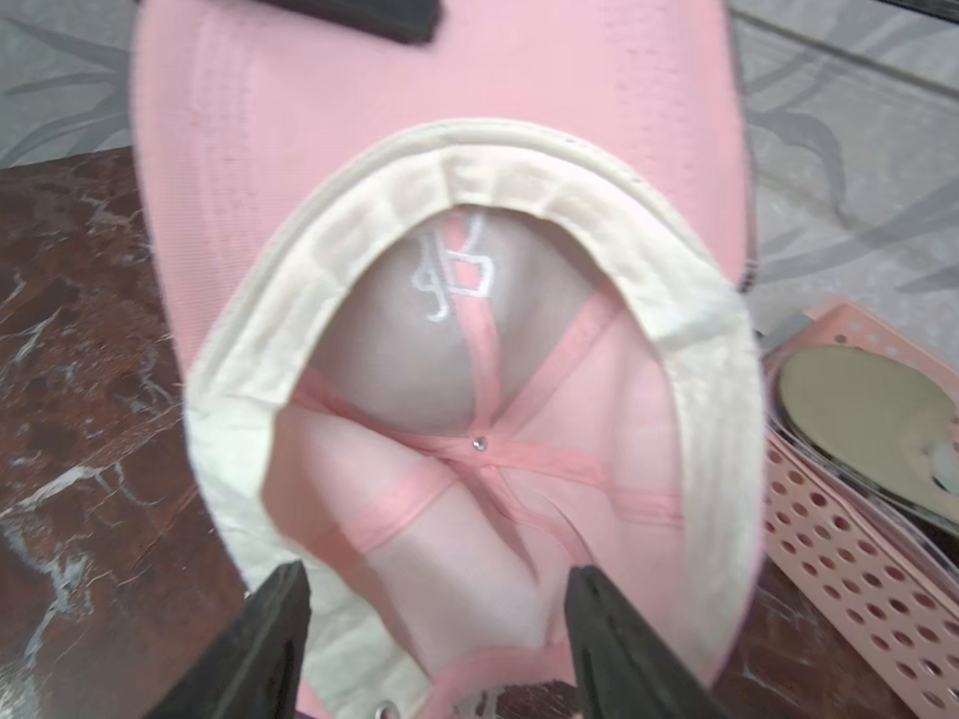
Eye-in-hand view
The baseball cap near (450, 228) sideways from the fingers: how far?
Answer: 5 mm to the right
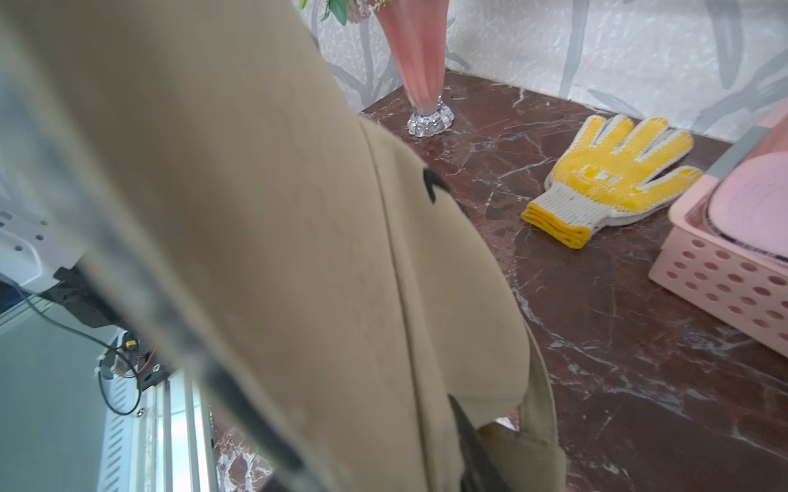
The pink basket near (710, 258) sideways from the fingers: how far?
Answer: 262 mm to the right
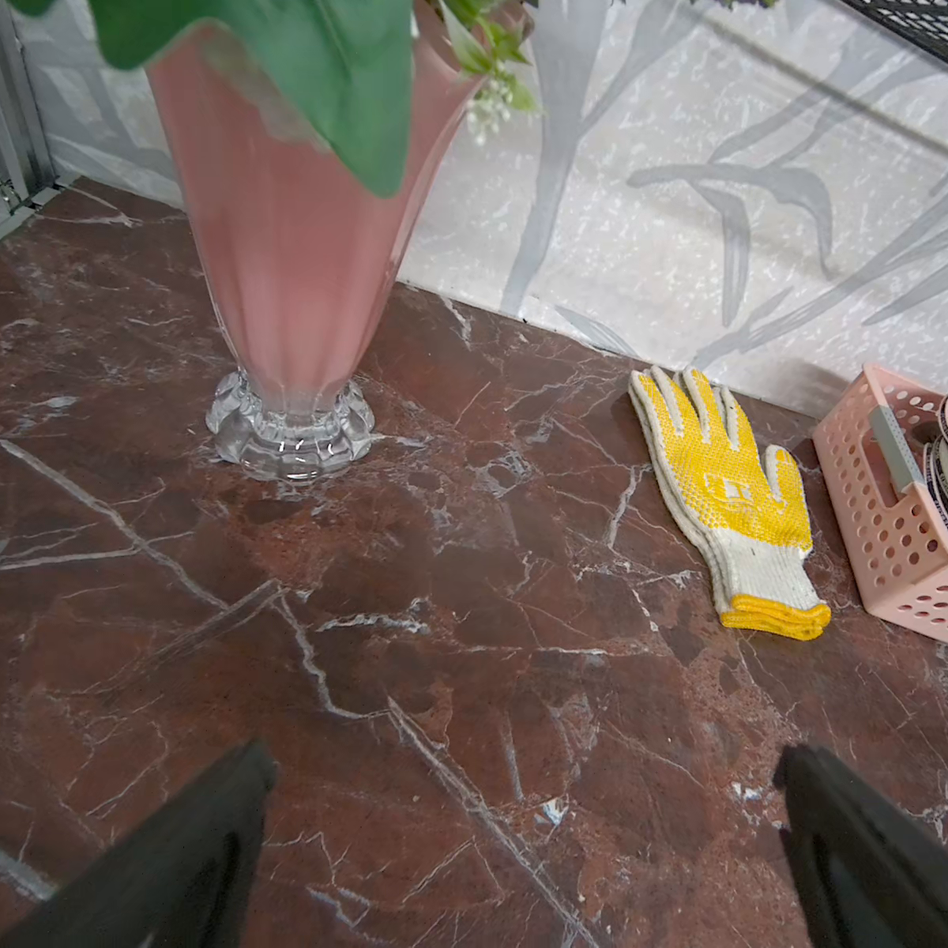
The glove sideways from the fingers: how far?
Answer: 165 mm to the right
